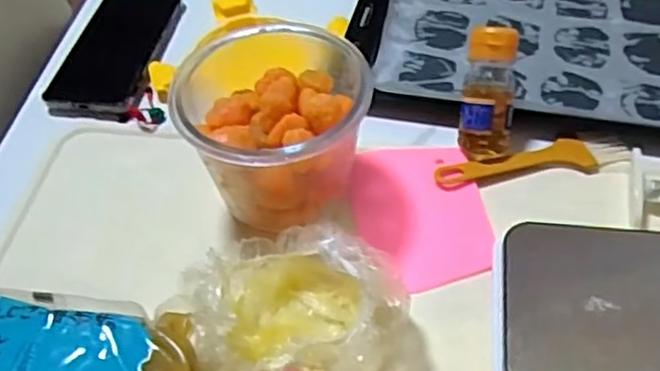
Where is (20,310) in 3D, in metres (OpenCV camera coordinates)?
(-0.185, 0.075, 0.401)

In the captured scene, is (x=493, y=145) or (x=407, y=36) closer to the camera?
(x=493, y=145)

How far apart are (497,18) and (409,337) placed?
1.133 feet

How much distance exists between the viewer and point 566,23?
2.025 feet

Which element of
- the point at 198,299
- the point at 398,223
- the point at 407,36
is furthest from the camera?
the point at 407,36

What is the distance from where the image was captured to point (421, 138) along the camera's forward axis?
1.761 feet

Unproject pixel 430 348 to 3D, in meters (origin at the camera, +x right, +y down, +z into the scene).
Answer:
(0.064, 0.104, 0.419)

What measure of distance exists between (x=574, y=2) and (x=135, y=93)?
15.97 inches

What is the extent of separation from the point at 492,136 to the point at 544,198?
0.06 meters

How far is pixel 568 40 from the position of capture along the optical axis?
60.4 centimetres

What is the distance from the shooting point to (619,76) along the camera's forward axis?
0.57 m

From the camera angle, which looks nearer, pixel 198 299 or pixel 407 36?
pixel 198 299

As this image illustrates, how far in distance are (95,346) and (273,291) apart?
0.367ft

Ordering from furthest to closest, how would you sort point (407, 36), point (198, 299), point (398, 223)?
point (407, 36), point (398, 223), point (198, 299)

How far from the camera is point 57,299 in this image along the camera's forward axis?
413 mm

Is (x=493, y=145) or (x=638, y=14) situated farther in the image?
(x=638, y=14)

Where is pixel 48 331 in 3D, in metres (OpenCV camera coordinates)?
(-0.161, 0.084, 0.384)

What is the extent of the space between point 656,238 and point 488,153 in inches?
5.51

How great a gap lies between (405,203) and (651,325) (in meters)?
0.18

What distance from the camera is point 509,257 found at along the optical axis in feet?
1.36

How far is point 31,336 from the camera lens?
38.3 centimetres

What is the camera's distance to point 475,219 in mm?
480

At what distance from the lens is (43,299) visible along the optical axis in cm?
41.7
